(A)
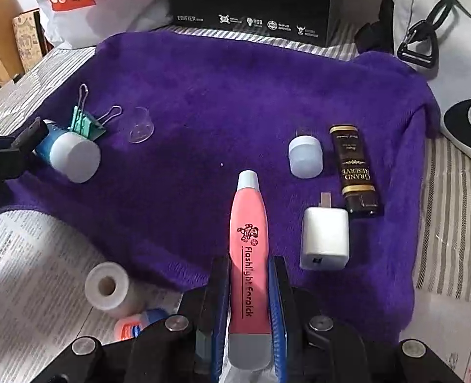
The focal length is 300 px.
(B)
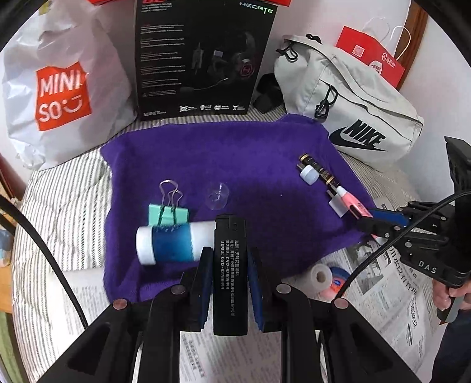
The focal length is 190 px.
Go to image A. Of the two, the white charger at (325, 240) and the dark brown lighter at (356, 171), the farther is the dark brown lighter.
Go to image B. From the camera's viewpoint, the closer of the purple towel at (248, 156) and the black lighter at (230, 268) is the black lighter.
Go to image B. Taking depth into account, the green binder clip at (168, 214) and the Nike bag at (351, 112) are 0.340 meters apart.
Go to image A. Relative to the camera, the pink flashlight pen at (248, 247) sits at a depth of 0.121 meters.
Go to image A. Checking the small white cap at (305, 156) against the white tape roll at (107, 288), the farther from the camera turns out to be the small white cap.
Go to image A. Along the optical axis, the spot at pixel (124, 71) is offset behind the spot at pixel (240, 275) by 0.185 meters.
